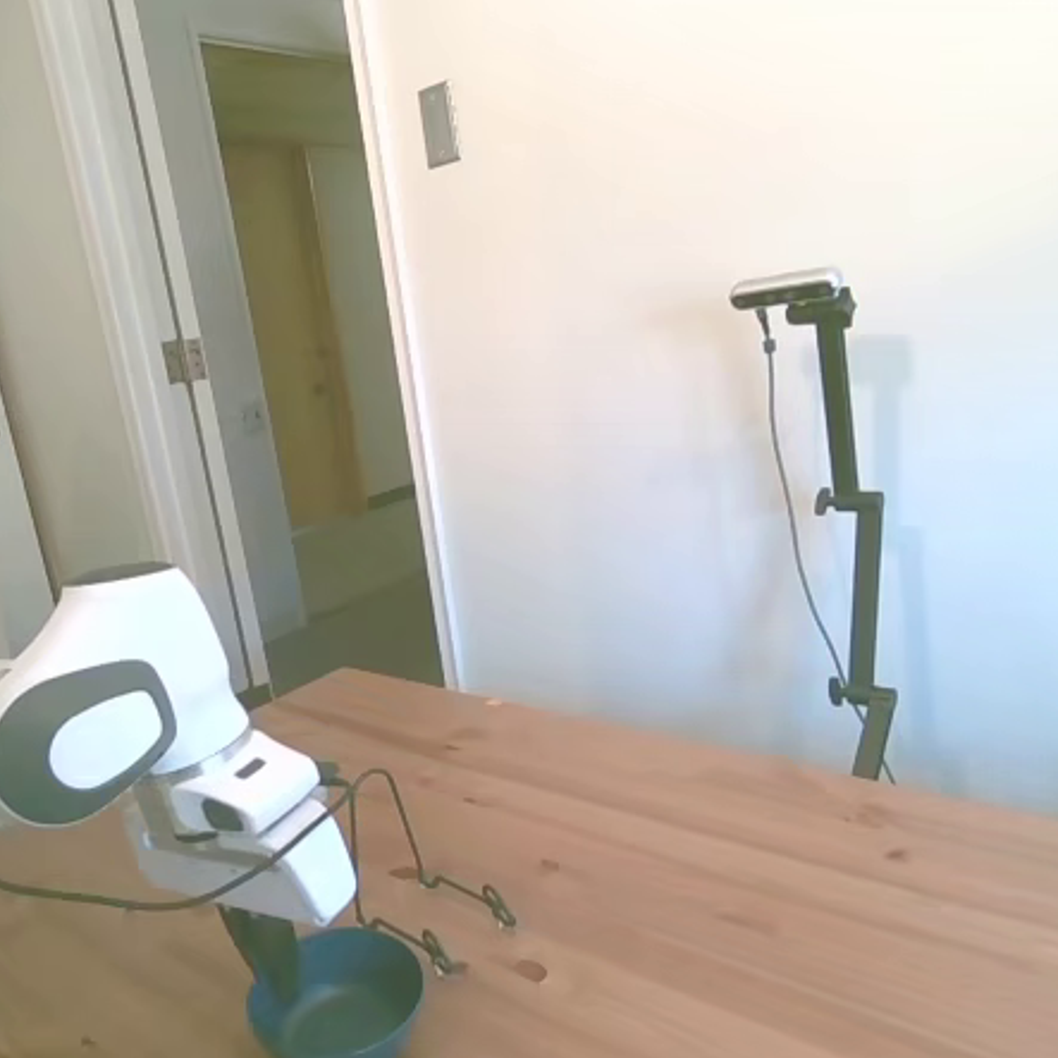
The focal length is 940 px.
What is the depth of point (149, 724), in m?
0.560
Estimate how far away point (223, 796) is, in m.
0.596
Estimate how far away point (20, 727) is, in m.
0.513
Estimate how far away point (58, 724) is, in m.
0.518
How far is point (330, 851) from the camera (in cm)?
61.7
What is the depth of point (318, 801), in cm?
62.6
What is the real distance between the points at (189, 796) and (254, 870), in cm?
7.1
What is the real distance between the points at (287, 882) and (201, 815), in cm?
7.1
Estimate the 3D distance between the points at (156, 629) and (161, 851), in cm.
20.2
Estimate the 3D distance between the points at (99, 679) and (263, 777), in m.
0.127
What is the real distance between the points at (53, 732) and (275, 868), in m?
0.178
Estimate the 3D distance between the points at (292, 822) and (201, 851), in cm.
10.2
